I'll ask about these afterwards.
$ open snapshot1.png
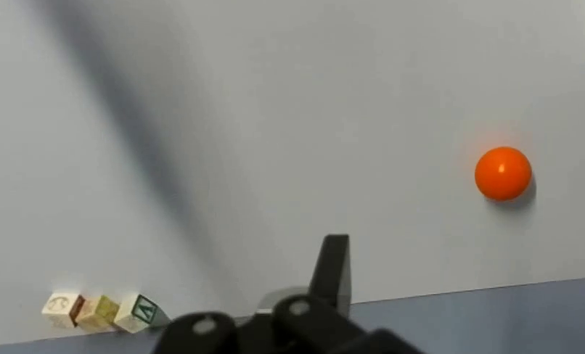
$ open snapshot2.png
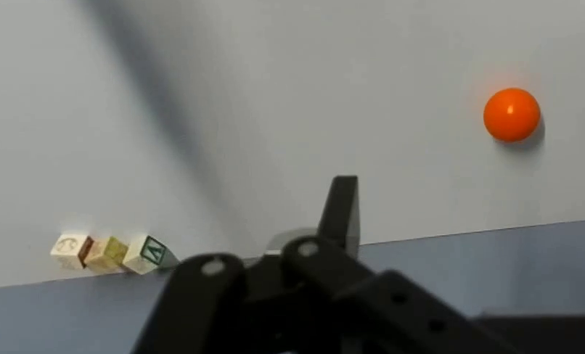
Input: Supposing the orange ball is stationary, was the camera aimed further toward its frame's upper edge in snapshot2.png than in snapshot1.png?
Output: No.
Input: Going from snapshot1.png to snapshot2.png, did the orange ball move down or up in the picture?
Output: Up.
